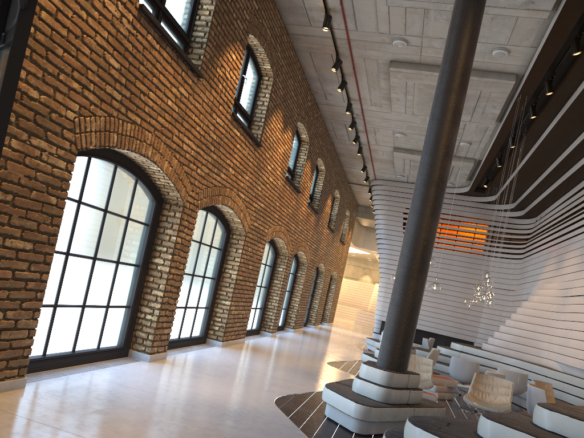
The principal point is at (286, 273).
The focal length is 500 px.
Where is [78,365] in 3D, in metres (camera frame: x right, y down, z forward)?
(-2.42, 1.08, 5.86)

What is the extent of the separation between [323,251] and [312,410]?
12.5 m

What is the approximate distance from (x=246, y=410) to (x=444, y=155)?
378 cm

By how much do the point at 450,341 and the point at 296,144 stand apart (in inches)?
383

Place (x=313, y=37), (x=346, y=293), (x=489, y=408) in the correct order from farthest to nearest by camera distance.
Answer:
1. (x=346, y=293)
2. (x=313, y=37)
3. (x=489, y=408)

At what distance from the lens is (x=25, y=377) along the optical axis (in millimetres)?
4581

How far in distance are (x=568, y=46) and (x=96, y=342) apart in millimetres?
8325

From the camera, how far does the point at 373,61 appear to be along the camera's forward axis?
394 inches

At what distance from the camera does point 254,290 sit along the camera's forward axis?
1094 cm

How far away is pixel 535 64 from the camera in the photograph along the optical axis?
332 inches

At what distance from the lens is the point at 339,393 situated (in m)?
5.77

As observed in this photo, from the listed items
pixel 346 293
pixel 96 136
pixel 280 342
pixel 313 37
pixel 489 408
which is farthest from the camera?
pixel 346 293

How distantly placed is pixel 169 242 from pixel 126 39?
8.84 ft

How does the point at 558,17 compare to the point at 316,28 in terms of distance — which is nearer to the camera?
the point at 558,17

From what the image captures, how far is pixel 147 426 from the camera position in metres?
4.29

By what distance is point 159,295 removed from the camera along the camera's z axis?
689 centimetres

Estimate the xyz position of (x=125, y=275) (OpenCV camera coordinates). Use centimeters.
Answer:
(-210, 3, 655)

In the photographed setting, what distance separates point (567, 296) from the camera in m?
11.0

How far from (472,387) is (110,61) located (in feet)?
21.4

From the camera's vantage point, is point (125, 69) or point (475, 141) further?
point (475, 141)

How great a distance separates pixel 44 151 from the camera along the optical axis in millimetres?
4260

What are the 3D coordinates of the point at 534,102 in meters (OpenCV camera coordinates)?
(4.96, -3.42, 10.04)

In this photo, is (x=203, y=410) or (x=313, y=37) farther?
(x=313, y=37)
